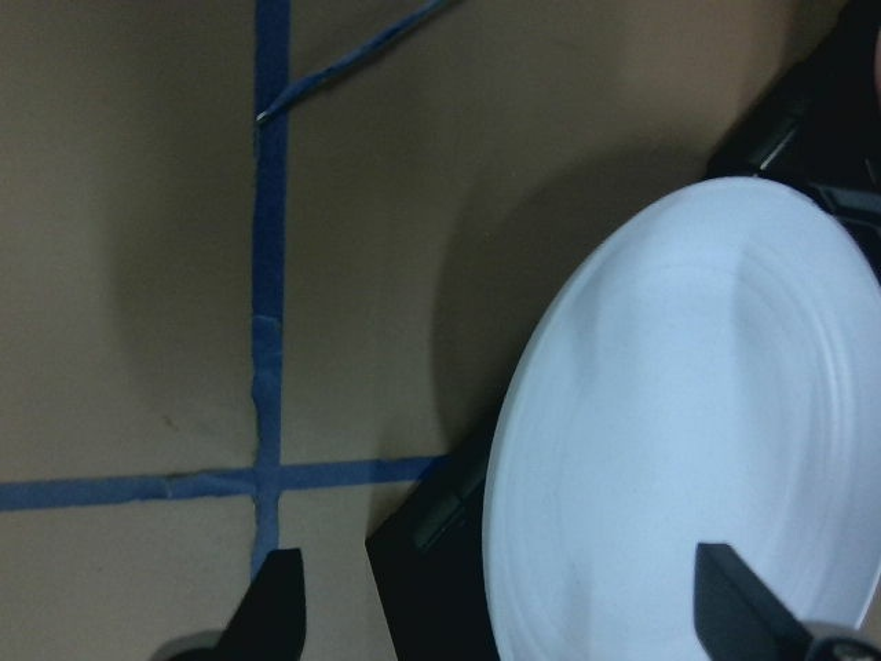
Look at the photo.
Input: How far do you have to raise or lower the gripper, in its own frame, to point straight at the plate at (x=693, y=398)?
Output: up 2.4cm
Input: Ignoring left-right and up-down, how far ahead of the fingers along the gripper's axis is the plate?
Output: 8.4cm
Input: To center the gripper on the plate, go left or right?
Output: right
